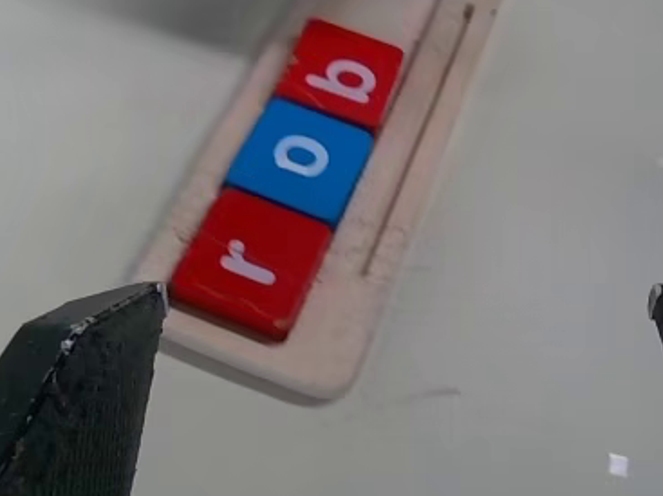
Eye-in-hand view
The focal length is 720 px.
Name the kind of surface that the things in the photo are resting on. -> A plain, pale grey-white surface
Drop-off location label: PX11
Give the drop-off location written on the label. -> PX11
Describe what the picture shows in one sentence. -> Two red letter tiles and a blue one sit in a row in a pale wooden tray, spelling "rob", with dark gripper fingers at the edges of the view.
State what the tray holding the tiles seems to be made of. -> Wood
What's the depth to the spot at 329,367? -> 172 millimeters
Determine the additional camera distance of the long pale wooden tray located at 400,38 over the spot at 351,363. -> 49 millimeters
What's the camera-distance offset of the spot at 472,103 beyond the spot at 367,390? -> 45 millimeters
